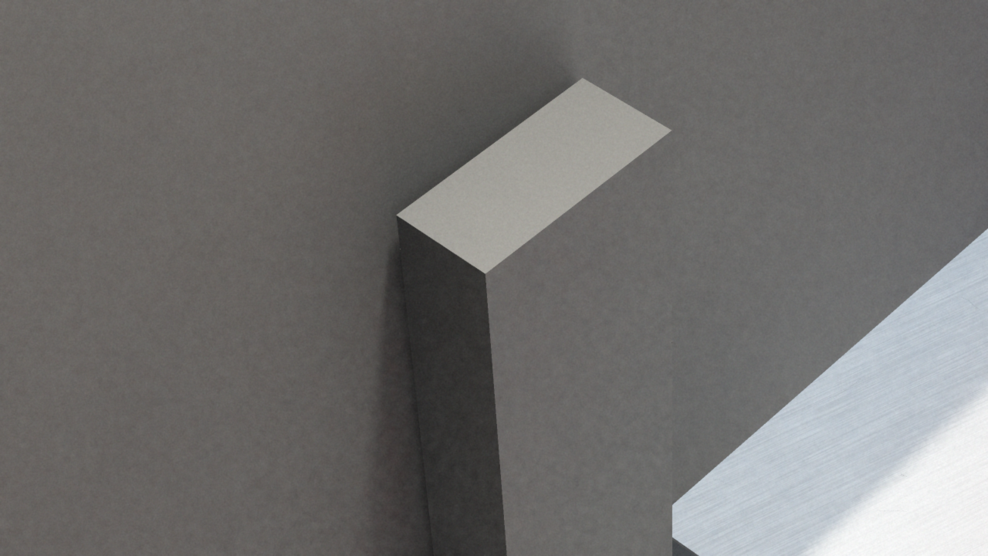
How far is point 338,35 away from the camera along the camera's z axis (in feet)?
1.531

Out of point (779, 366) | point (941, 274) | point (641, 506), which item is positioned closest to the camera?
point (641, 506)

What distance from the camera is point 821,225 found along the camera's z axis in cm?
65.4

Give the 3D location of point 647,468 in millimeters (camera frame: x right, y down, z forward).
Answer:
(36, 44, 587)

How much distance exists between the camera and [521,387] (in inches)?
20.68

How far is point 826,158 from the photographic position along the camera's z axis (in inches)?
25.09

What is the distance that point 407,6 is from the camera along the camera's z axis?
47.8 centimetres

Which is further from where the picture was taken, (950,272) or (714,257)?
(950,272)

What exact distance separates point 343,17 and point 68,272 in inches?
2.76

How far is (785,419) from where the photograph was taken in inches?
32.77

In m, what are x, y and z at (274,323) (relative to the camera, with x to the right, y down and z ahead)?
(-0.043, 0.009, 0.496)

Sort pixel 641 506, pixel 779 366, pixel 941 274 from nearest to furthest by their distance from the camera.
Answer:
pixel 641 506 < pixel 779 366 < pixel 941 274

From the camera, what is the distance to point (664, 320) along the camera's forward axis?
21.94 inches

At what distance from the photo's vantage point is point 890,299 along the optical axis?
70.8 centimetres

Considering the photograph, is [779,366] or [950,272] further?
[950,272]

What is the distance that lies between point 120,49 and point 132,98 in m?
0.011

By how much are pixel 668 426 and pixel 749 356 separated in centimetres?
8.1

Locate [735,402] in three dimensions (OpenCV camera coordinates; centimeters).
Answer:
(6.4, 3.3, 66.7)

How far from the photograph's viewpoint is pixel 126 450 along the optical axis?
48.1cm

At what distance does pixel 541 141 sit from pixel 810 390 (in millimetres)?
342

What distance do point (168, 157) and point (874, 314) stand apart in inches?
12.08

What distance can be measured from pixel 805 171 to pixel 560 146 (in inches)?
5.16
